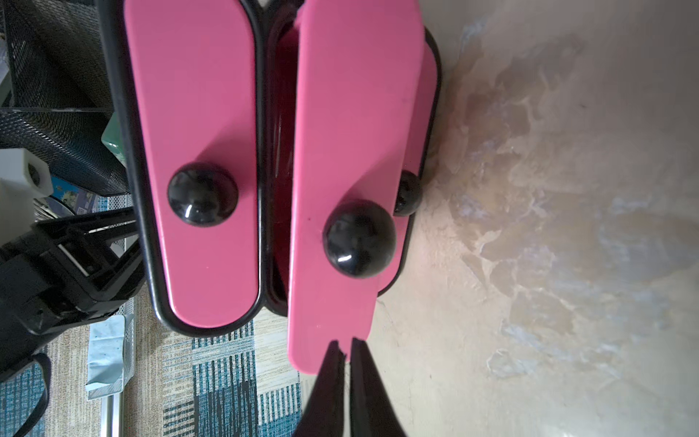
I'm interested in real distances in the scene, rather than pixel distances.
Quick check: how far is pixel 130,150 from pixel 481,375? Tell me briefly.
Best guess: 23.3 cm.
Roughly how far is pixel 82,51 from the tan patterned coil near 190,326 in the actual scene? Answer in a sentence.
No tan patterned coil in view, so I can't say.
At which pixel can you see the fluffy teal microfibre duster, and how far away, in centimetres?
I don't see any fluffy teal microfibre duster in this image.
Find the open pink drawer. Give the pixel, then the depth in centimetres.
351,113, 9.9 cm
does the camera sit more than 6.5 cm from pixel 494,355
Yes.
